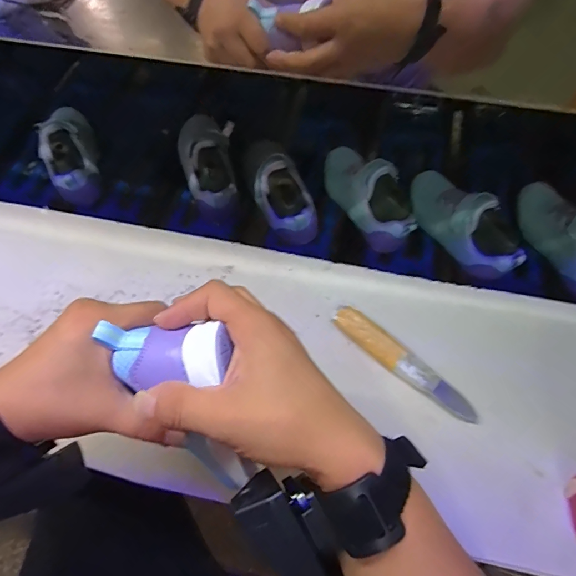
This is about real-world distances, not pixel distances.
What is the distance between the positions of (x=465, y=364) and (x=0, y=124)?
966 millimetres

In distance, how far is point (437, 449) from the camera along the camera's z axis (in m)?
0.39

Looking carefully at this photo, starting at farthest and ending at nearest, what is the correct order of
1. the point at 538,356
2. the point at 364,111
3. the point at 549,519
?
the point at 364,111
the point at 538,356
the point at 549,519

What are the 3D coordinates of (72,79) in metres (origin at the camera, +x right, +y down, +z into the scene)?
(-0.428, -0.415, 0.819)

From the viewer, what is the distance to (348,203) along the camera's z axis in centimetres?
57.9

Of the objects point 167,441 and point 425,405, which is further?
point 425,405

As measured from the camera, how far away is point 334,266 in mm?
484

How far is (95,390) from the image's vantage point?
0.26 m

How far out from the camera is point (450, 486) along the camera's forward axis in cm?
38.2

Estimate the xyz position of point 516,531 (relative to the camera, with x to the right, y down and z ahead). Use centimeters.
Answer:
(19.9, 21.3, 36.0)

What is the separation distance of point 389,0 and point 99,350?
1.418ft

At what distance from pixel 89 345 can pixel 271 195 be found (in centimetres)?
34.4

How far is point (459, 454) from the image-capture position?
0.39 m

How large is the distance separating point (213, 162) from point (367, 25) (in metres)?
0.24

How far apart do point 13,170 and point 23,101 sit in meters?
0.27

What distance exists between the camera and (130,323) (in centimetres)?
27.4

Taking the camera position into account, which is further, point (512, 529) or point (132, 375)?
point (512, 529)

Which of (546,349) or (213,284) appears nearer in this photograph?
(213,284)

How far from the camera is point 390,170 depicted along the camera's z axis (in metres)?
0.54

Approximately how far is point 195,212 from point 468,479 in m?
0.47

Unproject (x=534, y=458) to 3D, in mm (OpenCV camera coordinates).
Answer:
(223, 155, 374)

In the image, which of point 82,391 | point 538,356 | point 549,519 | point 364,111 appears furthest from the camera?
point 364,111

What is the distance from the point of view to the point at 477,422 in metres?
0.40
